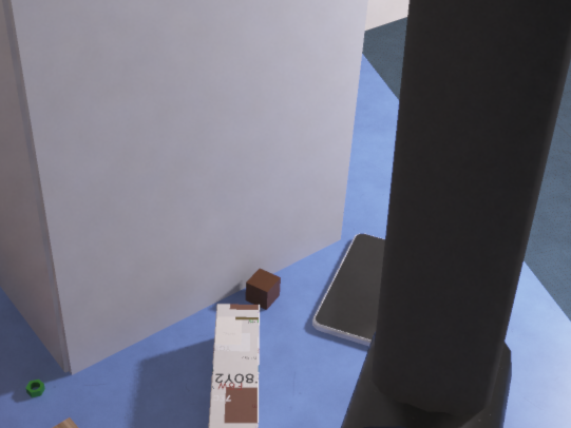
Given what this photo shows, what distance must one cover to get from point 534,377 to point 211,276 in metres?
0.306

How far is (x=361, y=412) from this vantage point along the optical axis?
507 mm

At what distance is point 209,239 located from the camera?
75.1cm

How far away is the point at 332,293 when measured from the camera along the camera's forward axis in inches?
31.93

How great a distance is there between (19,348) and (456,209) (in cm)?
48.9

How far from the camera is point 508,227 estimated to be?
1.338ft

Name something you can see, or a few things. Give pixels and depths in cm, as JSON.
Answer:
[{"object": "cube", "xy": [263, 289], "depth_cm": 78.9}, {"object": "box", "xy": [233, 411], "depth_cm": 65.5}, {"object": "phone", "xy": [354, 292], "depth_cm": 81.3}]

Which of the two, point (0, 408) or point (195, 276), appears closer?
point (0, 408)

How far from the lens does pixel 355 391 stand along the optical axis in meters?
0.544

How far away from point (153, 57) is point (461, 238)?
0.967ft

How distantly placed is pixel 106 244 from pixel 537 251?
1.578 metres

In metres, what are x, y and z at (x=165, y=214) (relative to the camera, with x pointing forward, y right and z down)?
(0.699, -0.099, 0.000)

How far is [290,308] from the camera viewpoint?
0.805 m

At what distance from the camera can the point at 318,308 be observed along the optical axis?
2.614 ft

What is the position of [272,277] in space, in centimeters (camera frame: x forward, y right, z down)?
(80.2, -1.2, 6.1)

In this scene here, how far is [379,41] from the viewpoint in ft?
9.442
